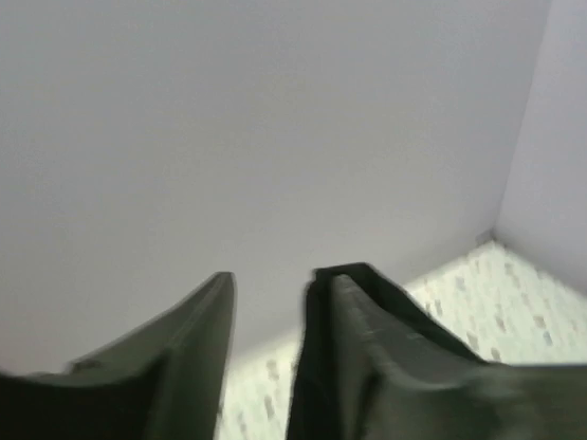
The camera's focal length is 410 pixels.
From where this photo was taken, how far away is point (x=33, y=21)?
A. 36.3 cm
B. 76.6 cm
A. 36.3 cm
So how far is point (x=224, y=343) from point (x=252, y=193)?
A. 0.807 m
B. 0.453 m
B. 0.453 m
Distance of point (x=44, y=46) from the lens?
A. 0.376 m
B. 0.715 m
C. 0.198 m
A. 0.376 m
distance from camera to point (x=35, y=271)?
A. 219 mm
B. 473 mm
B. 473 mm
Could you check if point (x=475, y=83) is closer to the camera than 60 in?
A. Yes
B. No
A. Yes
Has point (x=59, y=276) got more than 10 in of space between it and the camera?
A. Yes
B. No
A. Yes
